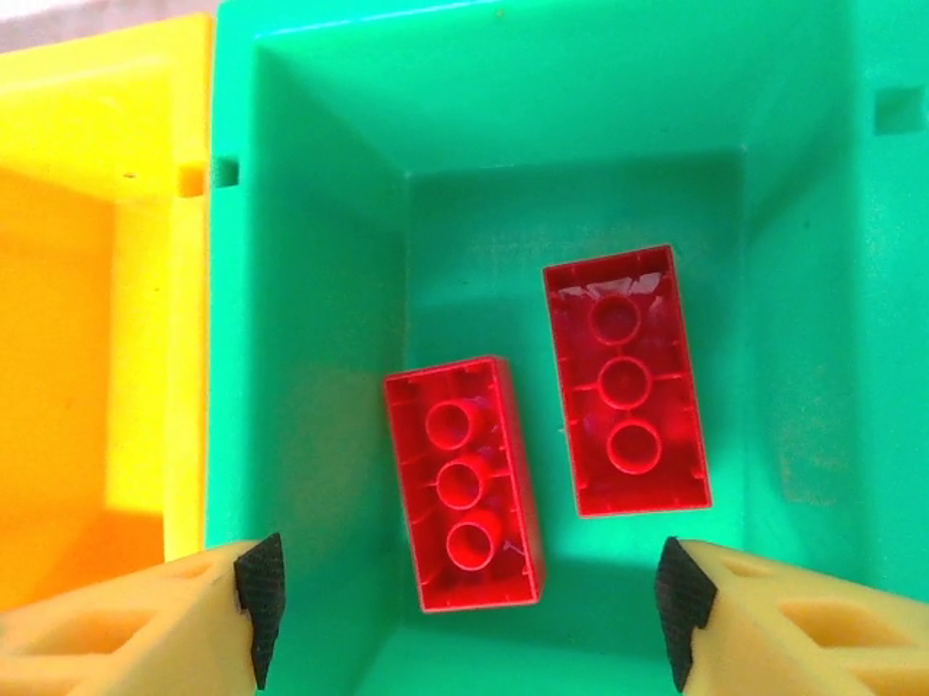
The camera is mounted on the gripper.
With respect to the fingertips, the green container @ (414, 155) shows up on the left side of the frame.
the on-screen vertical direction for getting the red lego @ (466, 492) to the green container @ (414, 155) is up
